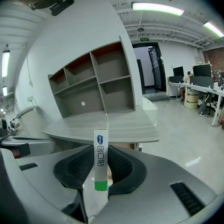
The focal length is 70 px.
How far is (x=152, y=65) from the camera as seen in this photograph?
2.951m

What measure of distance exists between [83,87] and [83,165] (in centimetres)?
74.6

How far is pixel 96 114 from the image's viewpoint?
25.55 inches

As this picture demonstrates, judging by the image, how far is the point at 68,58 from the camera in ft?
1.766

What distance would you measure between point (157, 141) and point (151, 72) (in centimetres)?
422.4

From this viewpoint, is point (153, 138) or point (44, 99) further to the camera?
point (44, 99)

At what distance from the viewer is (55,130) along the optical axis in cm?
45.3

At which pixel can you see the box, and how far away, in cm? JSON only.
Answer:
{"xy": [101, 160], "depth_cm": 9.4}

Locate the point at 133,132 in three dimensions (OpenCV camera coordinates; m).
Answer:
(0.105, 0.101, 0.316)

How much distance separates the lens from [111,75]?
0.582 m

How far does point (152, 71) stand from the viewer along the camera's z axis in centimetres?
312.3

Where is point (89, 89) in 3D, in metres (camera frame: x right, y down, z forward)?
(-0.246, -0.242, 0.671)

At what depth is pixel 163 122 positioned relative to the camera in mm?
1422

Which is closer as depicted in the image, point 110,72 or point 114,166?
point 114,166

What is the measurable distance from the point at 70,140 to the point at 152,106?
45.99 inches

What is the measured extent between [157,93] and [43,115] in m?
4.315

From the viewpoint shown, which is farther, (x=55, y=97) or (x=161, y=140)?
(x=161, y=140)

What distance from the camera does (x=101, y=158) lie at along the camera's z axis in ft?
0.310
